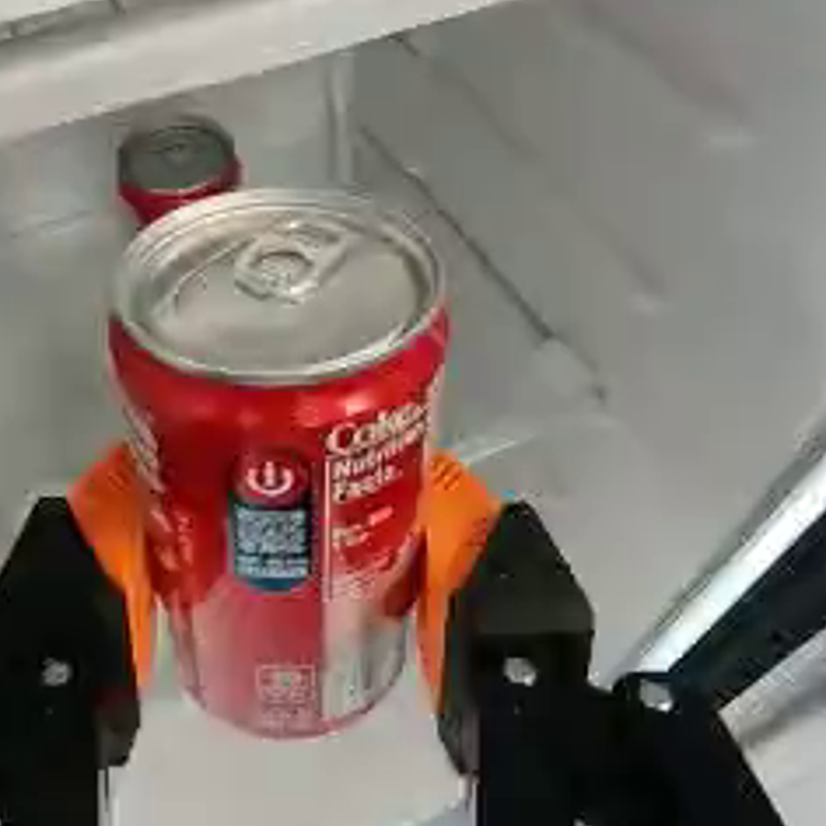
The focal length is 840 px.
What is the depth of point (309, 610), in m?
0.145
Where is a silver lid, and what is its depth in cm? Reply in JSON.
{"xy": [281, 288], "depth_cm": 13.2}
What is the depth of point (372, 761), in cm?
66.3
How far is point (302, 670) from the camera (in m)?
0.157
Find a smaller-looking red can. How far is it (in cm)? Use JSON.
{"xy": [173, 173], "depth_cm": 37.5}
